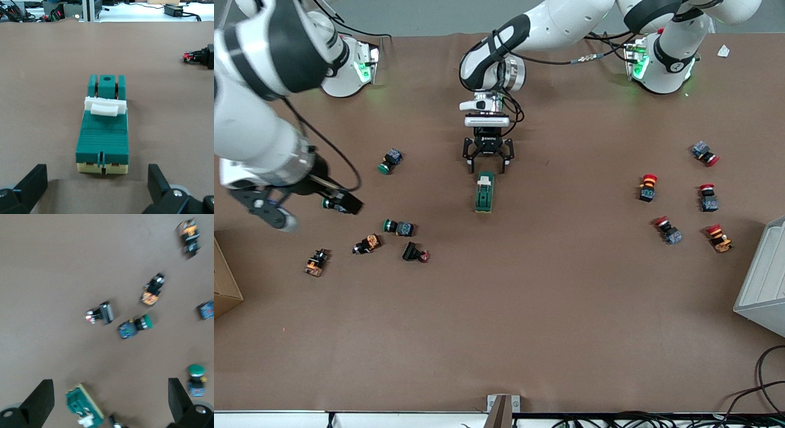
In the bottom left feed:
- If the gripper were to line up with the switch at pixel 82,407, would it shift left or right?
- The switch at pixel 82,407 lies to the gripper's left.
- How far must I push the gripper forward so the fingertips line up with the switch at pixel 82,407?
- Along where the gripper points, the separation between its tips and the switch at pixel 82,407 is 30.8 centimetres.
